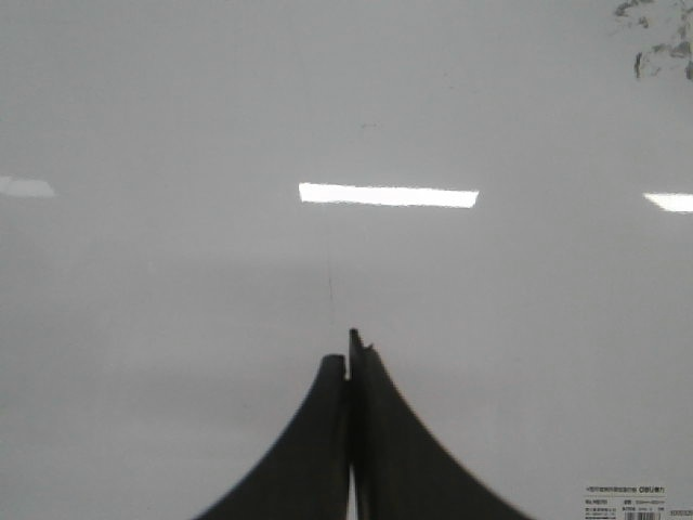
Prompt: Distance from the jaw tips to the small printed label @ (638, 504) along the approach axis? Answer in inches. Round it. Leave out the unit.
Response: 6

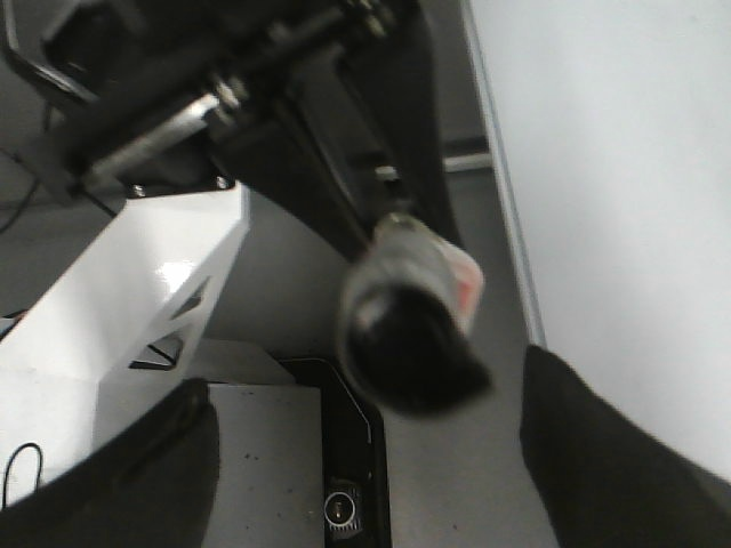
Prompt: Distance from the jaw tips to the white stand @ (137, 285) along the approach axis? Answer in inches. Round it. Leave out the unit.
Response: 14

